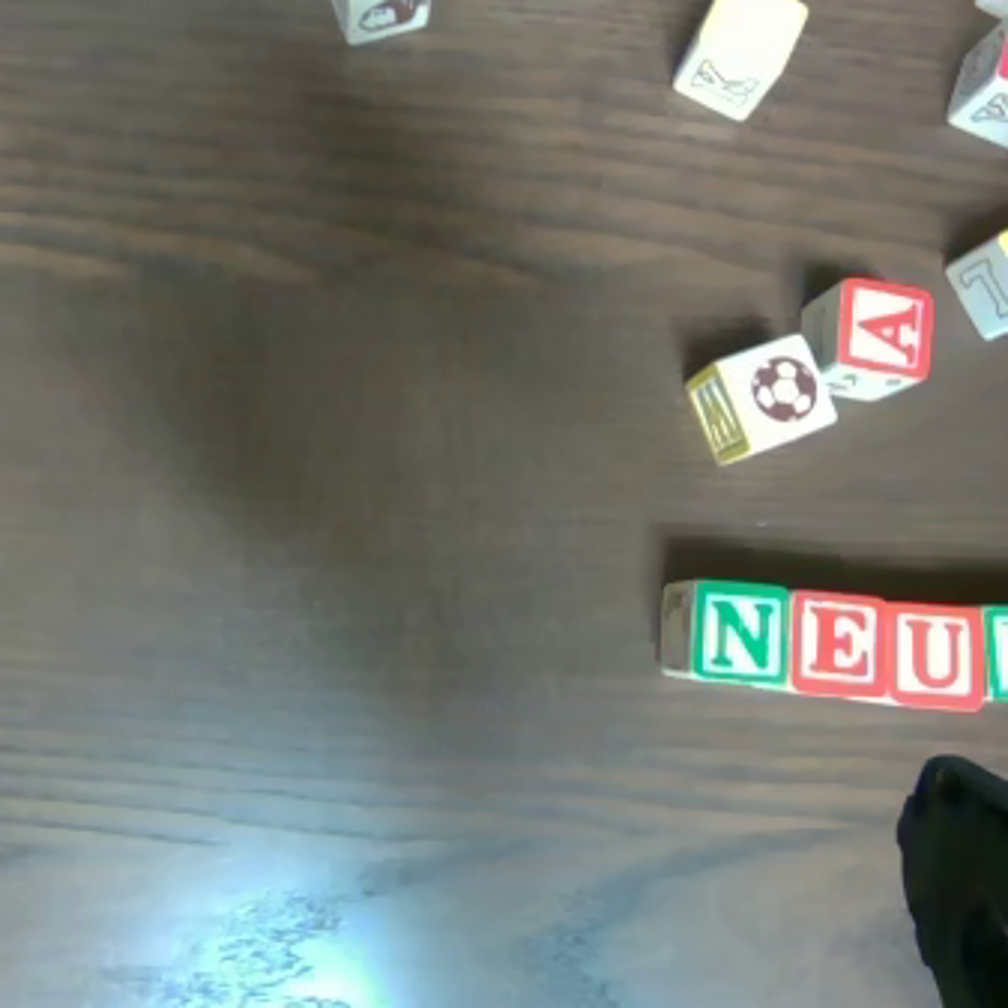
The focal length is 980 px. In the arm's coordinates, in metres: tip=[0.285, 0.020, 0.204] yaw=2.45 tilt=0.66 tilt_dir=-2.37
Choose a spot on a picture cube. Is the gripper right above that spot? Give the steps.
Picture cube: pixel (761, 402)
Where the gripper would land: (356, 712)
Offset right in the image ≈ 0.121 m
Offset up in the image ≈ 0.094 m
Image right, in the arm's axes = (cos(yaw), sin(yaw)) = (cos(2.45), sin(2.45)) = (-0.770, 0.638)
Image up, in the arm's axes = (-sin(yaw), cos(yaw)) = (-0.638, -0.770)
Move = offset right · image right + offset up · image up = 0.121 · (-0.770, 0.638) + 0.094 · (-0.638, -0.770) = (-0.153, 0.005) m
Target = tip + move = (0.285, 0.020) + (-0.153, 0.005) = (0.132, 0.025) m
Distance to move = √((-0.153)² + 0.005²) = 0.153 m
Lined up (within 0.02 m)? 0.153 ≥ 0.02, so no
